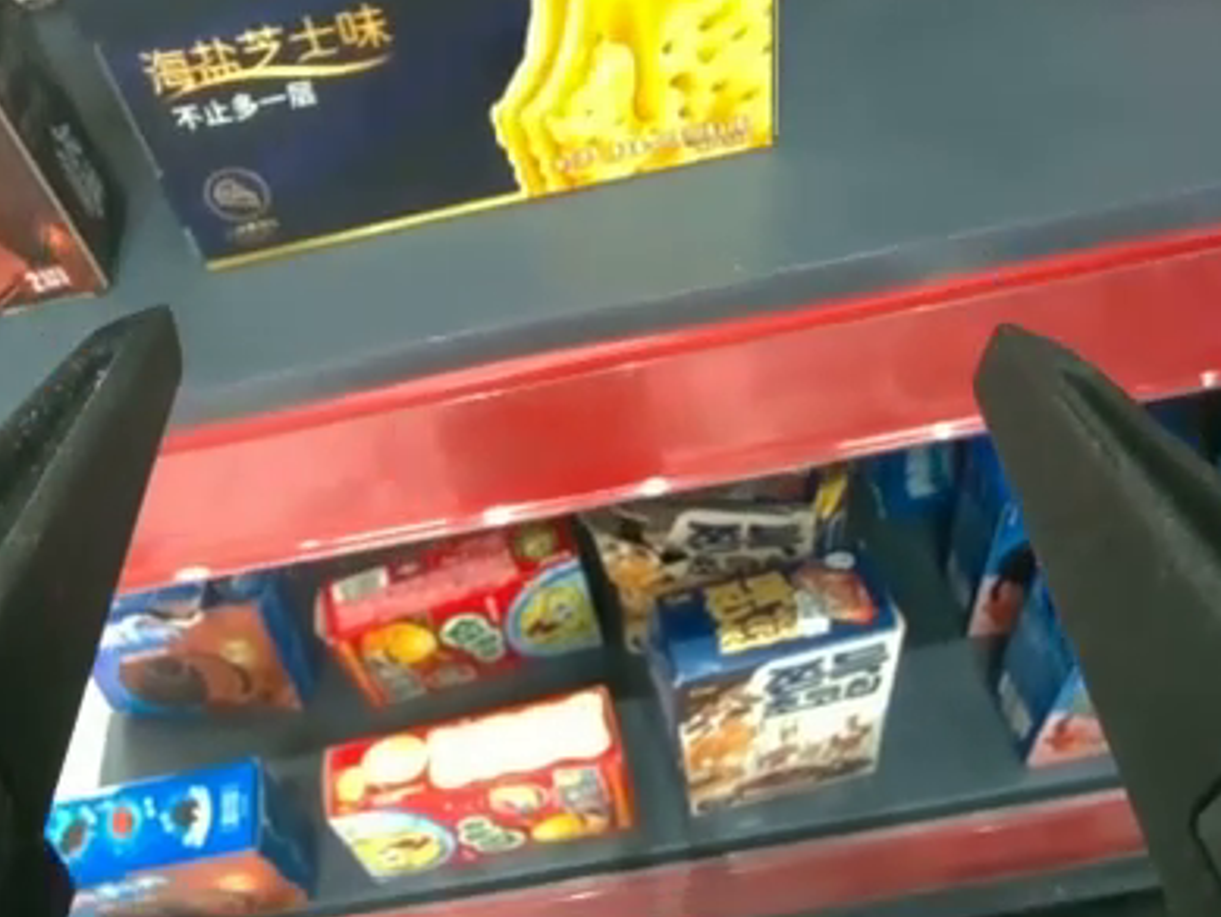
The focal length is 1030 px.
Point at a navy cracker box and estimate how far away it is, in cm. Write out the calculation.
Location: (428, 26)
Endpoints: (98, 48), (770, 48)
Apparent span = 770 - 98 = 672 px
True span ~ 16.5 cm
Distance = focal length * true span / apparent span = 1030 * 16.5 / 672 = 25.3 cm
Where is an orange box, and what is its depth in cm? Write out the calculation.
Location: (450, 792)
Endpoints: (330, 821), (624, 755)
Apparent span = sqrt((624 - 330)**2 + (821 - 755)**2) = 301 px
True span ~ 15.6 cm
Distance = focal length * true span / apparent span = 1030 * 15.6 / 301 = 53.4 cm
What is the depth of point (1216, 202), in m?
0.243
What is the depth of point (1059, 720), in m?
0.507
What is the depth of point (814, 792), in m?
0.553
